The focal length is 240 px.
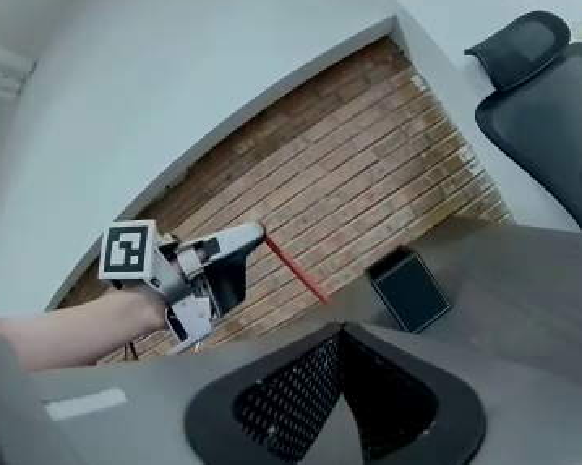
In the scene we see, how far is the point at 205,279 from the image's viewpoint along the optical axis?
0.299 metres

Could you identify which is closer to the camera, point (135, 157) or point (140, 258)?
point (140, 258)

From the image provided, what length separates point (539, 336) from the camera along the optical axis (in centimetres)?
17.1

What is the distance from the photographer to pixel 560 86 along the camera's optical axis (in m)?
0.308

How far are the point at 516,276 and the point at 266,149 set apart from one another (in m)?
0.805

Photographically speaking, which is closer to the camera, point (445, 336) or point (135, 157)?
point (445, 336)

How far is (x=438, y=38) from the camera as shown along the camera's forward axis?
1.589ft

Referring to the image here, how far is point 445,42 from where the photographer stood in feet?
1.579

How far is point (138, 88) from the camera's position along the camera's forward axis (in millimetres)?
808

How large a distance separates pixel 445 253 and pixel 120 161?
3.683 ft

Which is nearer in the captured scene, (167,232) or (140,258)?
(140,258)

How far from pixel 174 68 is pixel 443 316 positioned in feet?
3.524

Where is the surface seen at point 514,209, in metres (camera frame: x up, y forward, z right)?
(0.060, 0.614, 0.752)

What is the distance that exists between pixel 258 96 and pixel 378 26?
455 millimetres

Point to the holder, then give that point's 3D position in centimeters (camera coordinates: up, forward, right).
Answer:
[409,290], at (-9.5, 34.8, 18.0)

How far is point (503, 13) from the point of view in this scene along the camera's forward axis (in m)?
0.397

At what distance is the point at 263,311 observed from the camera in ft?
3.011

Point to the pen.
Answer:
(294,269)

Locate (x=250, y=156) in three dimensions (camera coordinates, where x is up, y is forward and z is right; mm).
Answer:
(270, 866, -151)
